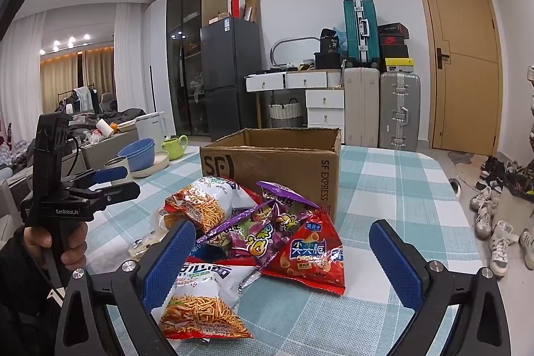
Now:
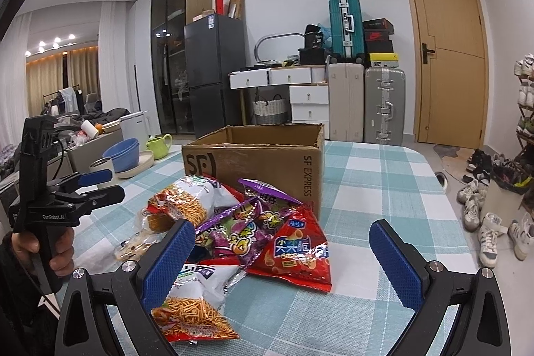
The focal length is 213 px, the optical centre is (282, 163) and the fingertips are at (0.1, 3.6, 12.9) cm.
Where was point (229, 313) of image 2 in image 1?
[243, 312]
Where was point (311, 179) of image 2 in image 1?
[328, 183]
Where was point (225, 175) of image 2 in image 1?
[243, 177]
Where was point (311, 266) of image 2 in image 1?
[325, 269]
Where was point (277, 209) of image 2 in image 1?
[294, 211]
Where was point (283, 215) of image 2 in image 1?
[299, 218]
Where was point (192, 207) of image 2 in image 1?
[210, 207]
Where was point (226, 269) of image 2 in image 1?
[242, 269]
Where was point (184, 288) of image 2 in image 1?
[200, 287]
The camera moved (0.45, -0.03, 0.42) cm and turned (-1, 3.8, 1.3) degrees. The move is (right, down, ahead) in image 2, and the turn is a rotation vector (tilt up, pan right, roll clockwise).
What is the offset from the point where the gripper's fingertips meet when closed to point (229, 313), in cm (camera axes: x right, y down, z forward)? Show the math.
Match in image 1: (243, 312)
Lens distortion: too large to triangulate
Depth by eye ≈ 17.0 cm
Right of the camera ≈ -5.3 cm
Down from the camera ≈ 15.0 cm
Offset = (right, down, depth) − fingertips = (-5.3, 15.0, 17.0) − (0.1, 3.6, 12.9) = (-5.4, 11.4, 4.1) cm
Between the fingers? no
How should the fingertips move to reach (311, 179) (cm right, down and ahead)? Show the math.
Match in image 1: (328, 183)
Lens distortion: small
With the camera's turn undone = (328, 183) rotated by (1, -3.8, -1.3) degrees = (314, 178)
Parallax in x = 314 − 311 = 3 px, too small to triangulate
Depth by eye ≈ 26.8 cm
Right of the camera = (x − centre x) × depth / focal length = (311 − 282) × 26.8 / 213 = 3.6 cm
Down from the camera = (y − centre y) × depth / focal length = (179 − 163) × 26.8 / 213 = 2.0 cm
Offset = (right, down, depth) − fingertips = (3.6, 2.0, 26.8) − (0.1, 3.6, 12.9) = (3.5, -1.6, 13.9) cm
Between the fingers? no
